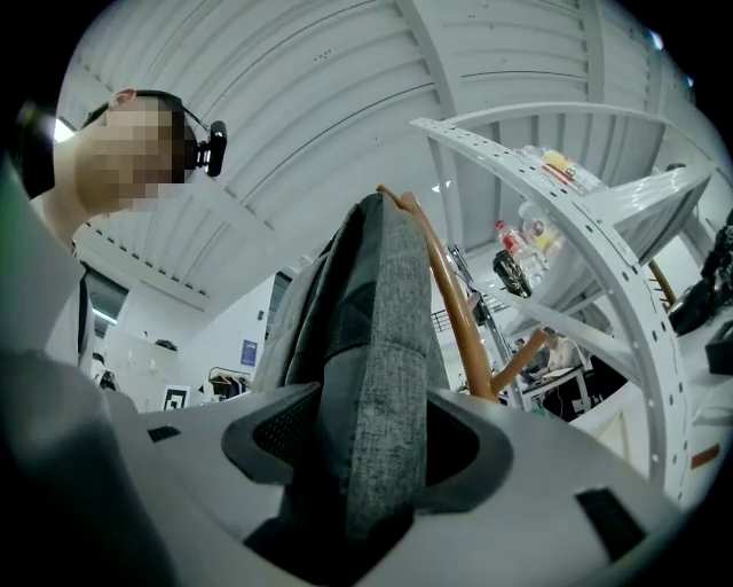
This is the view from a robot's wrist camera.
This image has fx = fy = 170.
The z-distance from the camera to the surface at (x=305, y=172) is 1.1 metres.
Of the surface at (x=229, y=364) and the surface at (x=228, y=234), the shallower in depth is the surface at (x=228, y=234).
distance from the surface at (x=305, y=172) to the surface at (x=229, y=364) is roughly 2.8 metres
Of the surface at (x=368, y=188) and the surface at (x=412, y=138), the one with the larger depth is the surface at (x=368, y=188).
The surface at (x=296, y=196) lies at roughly 1.3 metres from the camera.
